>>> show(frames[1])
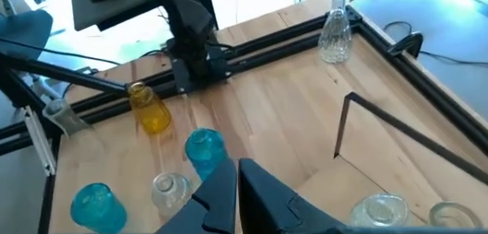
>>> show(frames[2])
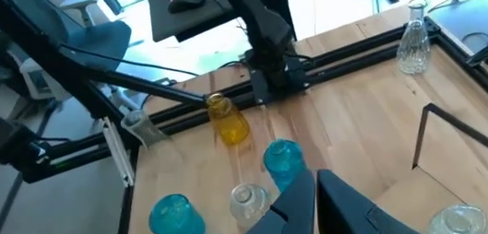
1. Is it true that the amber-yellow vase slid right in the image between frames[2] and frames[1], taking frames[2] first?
no
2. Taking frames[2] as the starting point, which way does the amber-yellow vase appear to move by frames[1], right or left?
left
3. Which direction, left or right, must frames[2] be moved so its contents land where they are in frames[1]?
left
